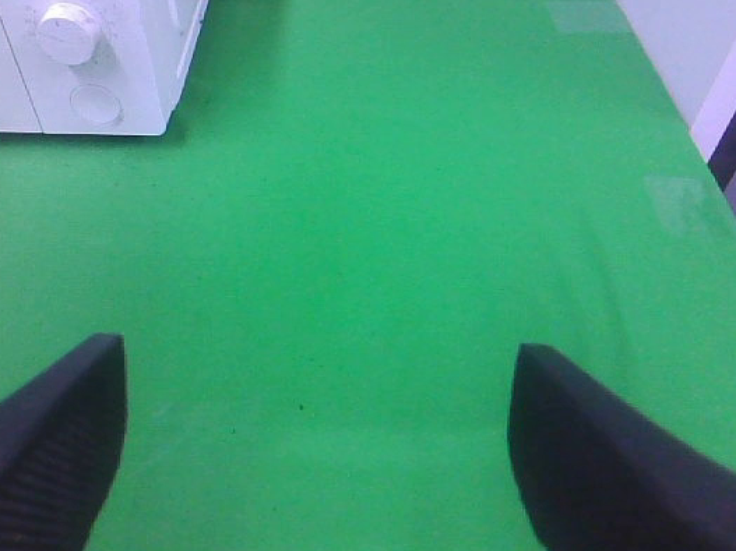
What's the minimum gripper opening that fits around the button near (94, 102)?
Around 3.4 centimetres across.
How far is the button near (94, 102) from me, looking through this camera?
50.1 centimetres.
